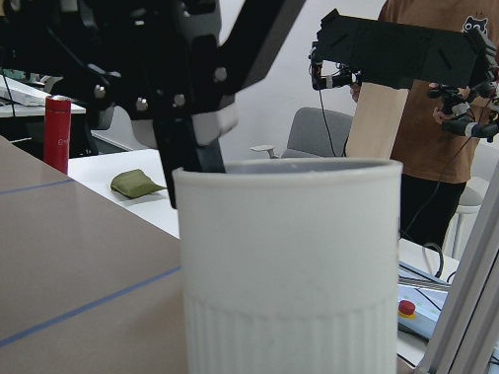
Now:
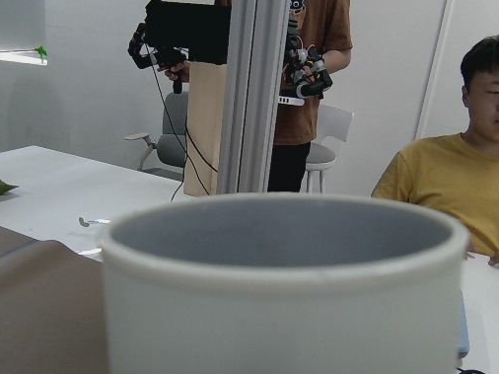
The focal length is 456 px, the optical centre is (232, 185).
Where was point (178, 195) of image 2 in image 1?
hidden
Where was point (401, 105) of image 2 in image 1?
out of view
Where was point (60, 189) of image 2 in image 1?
hidden
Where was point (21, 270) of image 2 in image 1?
hidden
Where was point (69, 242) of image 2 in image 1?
hidden
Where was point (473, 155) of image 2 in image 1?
out of view
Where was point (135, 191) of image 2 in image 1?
hidden
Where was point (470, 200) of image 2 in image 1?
out of view
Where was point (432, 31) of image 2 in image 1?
out of view
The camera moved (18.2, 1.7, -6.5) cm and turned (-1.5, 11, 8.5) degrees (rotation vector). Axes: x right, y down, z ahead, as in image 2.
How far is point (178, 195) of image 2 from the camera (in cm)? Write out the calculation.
In image 1: hidden, so can't triangulate
Estimated depth ~ 137.5 cm
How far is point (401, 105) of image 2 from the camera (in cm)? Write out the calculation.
In image 1: out of view, so can't triangulate
Estimated depth ~ 230.7 cm
